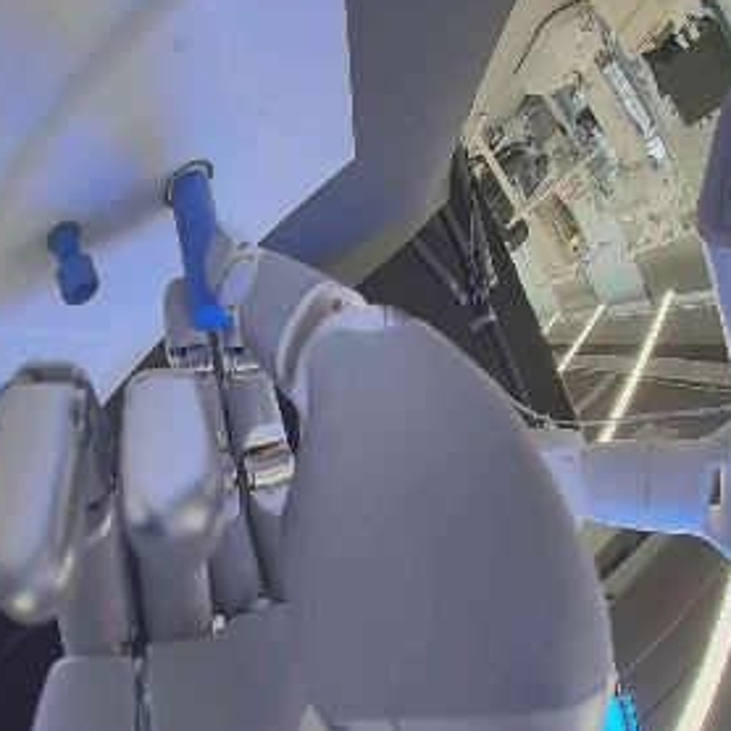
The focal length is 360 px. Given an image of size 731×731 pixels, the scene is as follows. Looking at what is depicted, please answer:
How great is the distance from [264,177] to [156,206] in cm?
6.2

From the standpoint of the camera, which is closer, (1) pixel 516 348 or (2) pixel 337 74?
(2) pixel 337 74

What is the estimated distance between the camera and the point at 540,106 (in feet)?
9.463

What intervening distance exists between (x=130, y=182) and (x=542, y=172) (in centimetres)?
383.3

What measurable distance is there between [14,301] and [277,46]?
121mm

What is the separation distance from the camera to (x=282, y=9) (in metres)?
0.093

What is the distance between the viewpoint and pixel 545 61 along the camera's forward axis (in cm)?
202.2

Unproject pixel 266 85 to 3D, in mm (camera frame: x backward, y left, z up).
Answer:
(-117, 36, 86)

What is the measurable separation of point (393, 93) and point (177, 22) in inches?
5.83

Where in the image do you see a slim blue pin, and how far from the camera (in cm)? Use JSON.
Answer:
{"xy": [193, 245], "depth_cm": 11.0}

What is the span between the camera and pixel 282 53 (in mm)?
110

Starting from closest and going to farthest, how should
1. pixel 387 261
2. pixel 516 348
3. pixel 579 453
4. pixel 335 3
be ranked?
pixel 335 3, pixel 579 453, pixel 387 261, pixel 516 348

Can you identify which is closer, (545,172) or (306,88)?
(306,88)

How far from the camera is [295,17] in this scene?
3.92 inches

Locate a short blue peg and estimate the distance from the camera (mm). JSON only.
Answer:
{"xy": [72, 261], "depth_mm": 85}

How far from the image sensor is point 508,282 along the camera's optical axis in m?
1.409

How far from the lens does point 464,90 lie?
0.843ft

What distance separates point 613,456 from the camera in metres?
0.383

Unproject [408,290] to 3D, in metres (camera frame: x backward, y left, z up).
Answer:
(-0.677, -0.084, 0.115)
